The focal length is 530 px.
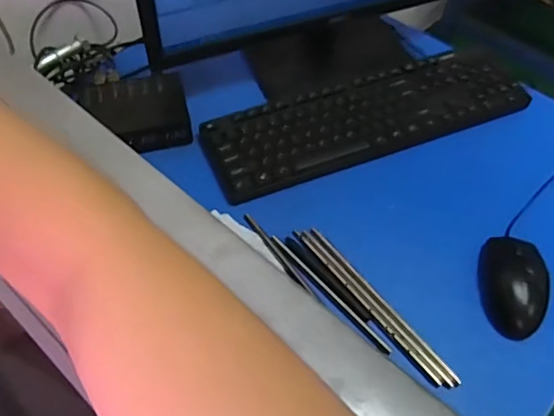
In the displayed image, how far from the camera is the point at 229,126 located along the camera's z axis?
0.654m

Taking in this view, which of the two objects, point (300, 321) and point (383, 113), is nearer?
point (300, 321)

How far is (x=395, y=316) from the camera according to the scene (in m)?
0.534

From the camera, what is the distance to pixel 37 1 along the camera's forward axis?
0.730 metres

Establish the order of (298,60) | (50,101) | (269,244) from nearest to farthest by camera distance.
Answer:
(50,101) < (269,244) < (298,60)

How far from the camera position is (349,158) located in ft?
2.115

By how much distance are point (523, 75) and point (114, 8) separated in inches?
61.24

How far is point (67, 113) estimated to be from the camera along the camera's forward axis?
0.413 metres

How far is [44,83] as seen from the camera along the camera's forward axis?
0.435 metres

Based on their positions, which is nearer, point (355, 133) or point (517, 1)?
point (355, 133)

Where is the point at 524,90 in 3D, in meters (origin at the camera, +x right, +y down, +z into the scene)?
(0.326, -0.155, 0.711)

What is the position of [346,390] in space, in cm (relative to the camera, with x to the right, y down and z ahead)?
(3.9, 10.3, 30.1)

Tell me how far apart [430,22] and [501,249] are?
48.23 inches

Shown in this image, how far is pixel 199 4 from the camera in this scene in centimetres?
60.0

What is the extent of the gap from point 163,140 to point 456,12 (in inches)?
49.37

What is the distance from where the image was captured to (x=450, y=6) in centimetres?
156.5

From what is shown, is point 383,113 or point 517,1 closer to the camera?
point 383,113

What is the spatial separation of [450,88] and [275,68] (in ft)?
0.777

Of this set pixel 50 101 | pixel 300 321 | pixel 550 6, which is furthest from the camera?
pixel 550 6

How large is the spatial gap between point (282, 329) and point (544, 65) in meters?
1.854

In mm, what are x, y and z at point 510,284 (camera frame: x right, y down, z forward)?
(235, 77, 543)

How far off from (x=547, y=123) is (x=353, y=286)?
1.098ft

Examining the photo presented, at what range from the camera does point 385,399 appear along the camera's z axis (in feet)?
0.979
